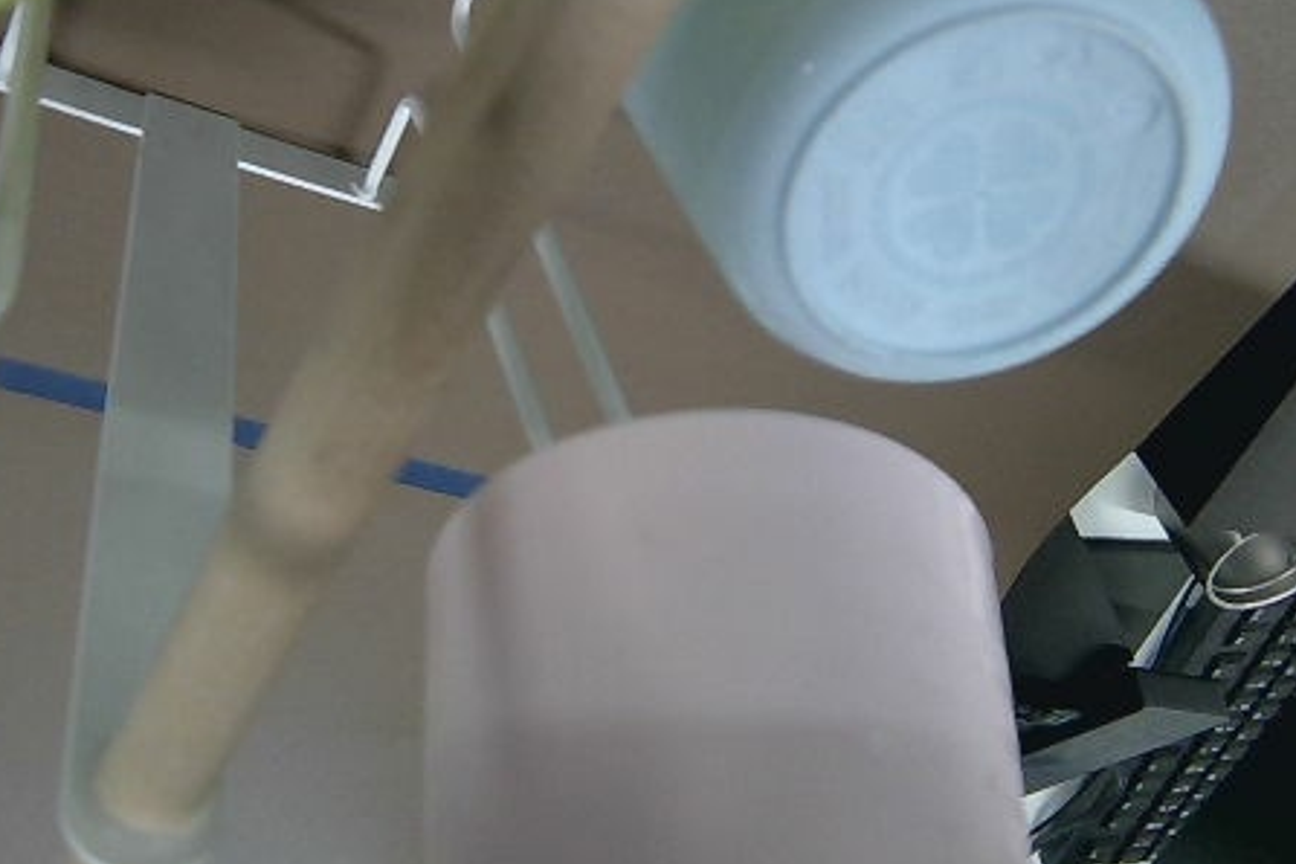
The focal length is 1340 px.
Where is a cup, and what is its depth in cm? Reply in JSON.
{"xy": [729, 763], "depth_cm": 11.2}
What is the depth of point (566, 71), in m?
0.11
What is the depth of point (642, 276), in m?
0.34
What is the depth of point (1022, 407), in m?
0.40
